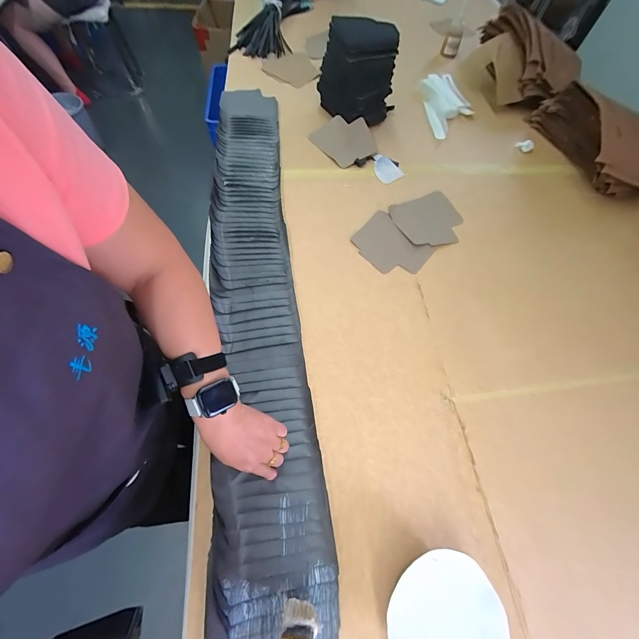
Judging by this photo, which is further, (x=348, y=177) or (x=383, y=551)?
(x=348, y=177)

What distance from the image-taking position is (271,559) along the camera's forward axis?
0.396 m

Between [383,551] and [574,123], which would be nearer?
[383,551]

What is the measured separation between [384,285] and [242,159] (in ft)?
1.695

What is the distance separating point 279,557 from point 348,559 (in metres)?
0.099

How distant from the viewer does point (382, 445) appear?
474 mm

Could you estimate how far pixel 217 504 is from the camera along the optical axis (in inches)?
15.92

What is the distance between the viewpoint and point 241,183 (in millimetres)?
718

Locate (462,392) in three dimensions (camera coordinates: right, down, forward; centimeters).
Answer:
(26.4, 13.5, 51.8)

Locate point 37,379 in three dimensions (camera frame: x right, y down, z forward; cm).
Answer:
(-17.1, 3.6, 17.0)

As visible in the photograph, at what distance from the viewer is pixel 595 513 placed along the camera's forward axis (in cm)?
45.8

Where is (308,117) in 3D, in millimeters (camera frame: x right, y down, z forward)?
(-35, -623, 863)

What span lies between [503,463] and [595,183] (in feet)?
2.559

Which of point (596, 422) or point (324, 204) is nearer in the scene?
point (596, 422)

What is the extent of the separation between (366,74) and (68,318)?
879 mm

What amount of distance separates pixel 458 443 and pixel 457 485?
66 millimetres

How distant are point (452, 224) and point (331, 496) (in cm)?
64.8

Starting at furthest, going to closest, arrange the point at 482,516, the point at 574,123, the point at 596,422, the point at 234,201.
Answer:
the point at 574,123 > the point at 234,201 > the point at 596,422 > the point at 482,516

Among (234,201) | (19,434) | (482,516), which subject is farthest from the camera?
(234,201)

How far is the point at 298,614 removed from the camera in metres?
0.346

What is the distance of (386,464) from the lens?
18.12 inches

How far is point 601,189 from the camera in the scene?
0.743m

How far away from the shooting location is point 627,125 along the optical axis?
0.683m
